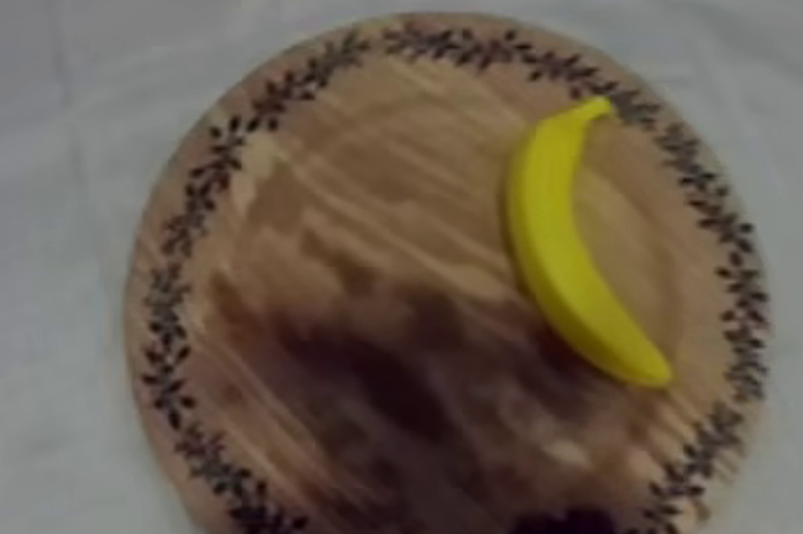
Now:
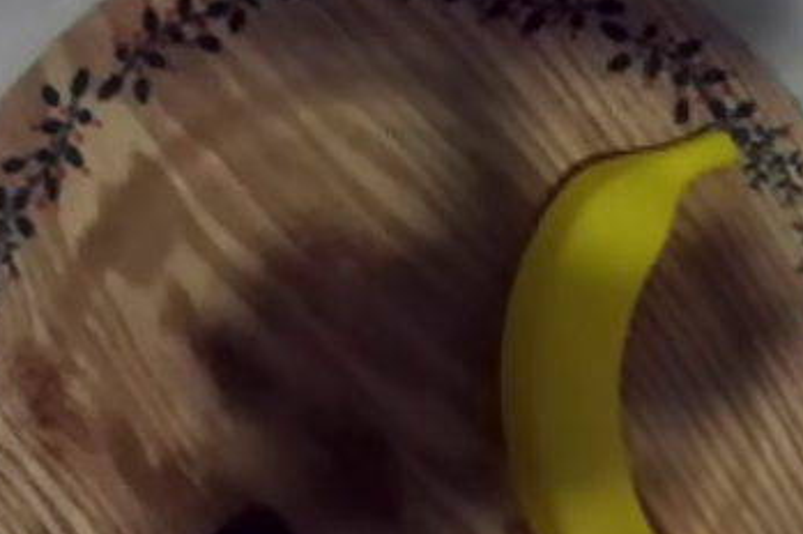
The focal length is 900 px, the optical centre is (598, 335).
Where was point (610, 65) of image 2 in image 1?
[531, 77]
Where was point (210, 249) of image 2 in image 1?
[326, 206]
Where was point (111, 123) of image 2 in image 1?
[257, 143]
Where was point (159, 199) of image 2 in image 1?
[291, 182]
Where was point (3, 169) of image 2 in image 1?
[190, 174]
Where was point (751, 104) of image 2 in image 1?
[614, 82]
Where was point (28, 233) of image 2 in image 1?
[211, 208]
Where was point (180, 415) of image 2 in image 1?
[319, 303]
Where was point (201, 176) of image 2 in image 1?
[313, 168]
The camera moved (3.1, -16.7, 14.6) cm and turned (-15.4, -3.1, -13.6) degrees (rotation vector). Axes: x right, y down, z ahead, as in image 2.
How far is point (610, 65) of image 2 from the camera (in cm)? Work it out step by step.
In image 1: (531, 77)
Lens distortion: too large to triangulate
Estimated depth ≈ 24.3 cm
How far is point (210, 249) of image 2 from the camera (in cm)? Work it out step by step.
In image 1: (326, 206)
Lens distortion: too large to triangulate
Estimated depth ≈ 23.0 cm
